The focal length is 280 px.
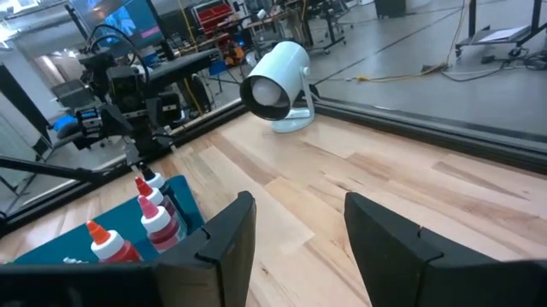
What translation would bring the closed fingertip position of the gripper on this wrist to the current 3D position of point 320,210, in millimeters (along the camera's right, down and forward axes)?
(50, 55, 260)

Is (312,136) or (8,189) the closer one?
(312,136)

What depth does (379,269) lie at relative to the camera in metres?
0.08

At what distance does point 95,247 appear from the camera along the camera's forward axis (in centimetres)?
26.7

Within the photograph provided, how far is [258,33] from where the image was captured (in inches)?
154.12

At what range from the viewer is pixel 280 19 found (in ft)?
12.73

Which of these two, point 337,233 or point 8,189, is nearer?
point 337,233

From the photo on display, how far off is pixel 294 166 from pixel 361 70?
3180 millimetres

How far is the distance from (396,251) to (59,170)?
2.551 ft

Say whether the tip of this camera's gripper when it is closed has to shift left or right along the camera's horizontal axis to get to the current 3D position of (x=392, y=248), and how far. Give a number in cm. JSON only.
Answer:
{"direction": "right", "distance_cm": 2.0}

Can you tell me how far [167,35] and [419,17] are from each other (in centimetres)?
405.3

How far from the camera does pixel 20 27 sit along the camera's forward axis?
3.50m

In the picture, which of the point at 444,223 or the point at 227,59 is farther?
the point at 227,59

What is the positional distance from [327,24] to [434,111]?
2.59 meters

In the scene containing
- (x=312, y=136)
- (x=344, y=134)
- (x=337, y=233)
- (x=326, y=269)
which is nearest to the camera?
(x=326, y=269)

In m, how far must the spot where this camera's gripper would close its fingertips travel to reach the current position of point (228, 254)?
0.05

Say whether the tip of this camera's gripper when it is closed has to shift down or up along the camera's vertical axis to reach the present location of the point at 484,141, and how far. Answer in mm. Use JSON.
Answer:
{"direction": "up", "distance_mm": 36}

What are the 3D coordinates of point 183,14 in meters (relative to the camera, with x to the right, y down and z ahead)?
(-1.173, -1.802, 3.521)

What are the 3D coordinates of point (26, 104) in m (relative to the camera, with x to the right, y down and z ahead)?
(-3.386, -0.694, 3.727)

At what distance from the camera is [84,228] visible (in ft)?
1.29

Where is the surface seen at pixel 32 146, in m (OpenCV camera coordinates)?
(-3.618, -0.136, 4.093)

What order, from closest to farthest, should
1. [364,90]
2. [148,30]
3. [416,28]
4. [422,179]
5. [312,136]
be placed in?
1. [422,179]
2. [312,136]
3. [148,30]
4. [364,90]
5. [416,28]

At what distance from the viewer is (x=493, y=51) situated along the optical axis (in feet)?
9.16

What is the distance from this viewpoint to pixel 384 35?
3868 millimetres

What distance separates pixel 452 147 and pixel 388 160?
86 mm

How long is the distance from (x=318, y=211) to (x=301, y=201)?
0.04 meters

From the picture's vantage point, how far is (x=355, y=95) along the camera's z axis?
2.96 meters
